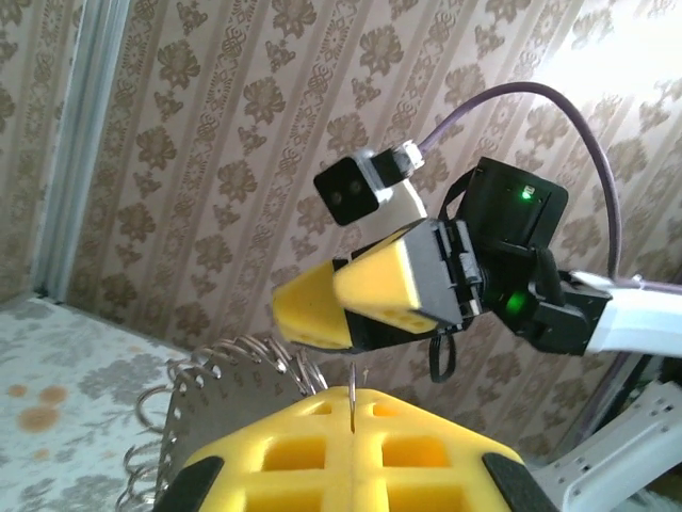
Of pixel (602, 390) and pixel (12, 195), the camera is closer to pixel (12, 195).
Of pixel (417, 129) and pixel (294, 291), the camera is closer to pixel (294, 291).
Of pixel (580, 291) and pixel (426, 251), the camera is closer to pixel (426, 251).
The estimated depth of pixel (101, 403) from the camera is 0.537 m.
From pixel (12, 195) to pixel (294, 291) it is 0.584 m.
